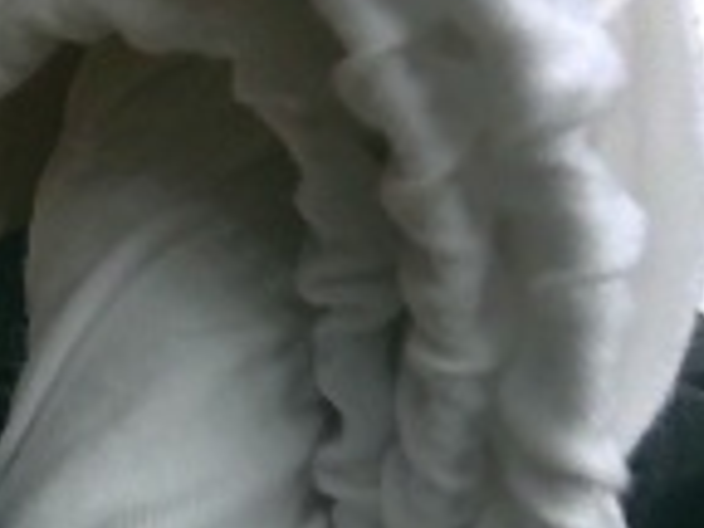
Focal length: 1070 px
the cloth @ x=320, y=413 range from camera:
2.8 inches
distance camera to the point at x=66, y=339:
2.8 inches
the point at x=481, y=422 camera depth:
2.5 inches
the point at x=598, y=246 camera distance:
2.3 inches
the point at x=281, y=100 distance from lens:
2.5 inches
